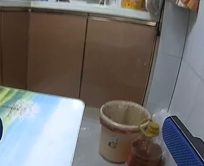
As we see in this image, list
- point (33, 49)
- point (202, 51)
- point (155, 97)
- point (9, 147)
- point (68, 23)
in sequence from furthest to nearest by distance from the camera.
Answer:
1. point (33, 49)
2. point (68, 23)
3. point (155, 97)
4. point (202, 51)
5. point (9, 147)

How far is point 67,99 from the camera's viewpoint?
66.3 cm

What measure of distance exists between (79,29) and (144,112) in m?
0.674

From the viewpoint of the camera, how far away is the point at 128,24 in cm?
113.9

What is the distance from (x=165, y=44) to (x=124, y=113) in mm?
459

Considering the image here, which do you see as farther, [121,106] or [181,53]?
[121,106]

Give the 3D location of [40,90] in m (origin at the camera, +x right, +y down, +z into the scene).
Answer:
(-0.485, 0.069, 1.449)

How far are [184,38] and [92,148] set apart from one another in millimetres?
824

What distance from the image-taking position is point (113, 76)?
127.8 centimetres

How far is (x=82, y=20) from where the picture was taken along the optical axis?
1194mm

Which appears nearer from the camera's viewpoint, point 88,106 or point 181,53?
point 181,53

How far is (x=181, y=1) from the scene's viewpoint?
77.8cm

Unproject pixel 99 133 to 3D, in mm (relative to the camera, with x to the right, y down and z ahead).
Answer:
(-16, 340, 1253)

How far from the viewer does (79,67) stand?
1307mm

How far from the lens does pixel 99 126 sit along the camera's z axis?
1.321 metres

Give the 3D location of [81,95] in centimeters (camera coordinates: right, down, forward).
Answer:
(-14.8, 9.5, 137.9)

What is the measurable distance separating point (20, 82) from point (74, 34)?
22.24 inches

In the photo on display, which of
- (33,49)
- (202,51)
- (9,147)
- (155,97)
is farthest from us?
(33,49)

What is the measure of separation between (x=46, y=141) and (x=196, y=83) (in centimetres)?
57.3

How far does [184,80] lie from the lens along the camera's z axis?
0.845 m

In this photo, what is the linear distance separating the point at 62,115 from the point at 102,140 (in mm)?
503

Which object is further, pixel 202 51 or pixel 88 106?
pixel 88 106

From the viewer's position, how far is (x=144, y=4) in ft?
5.034
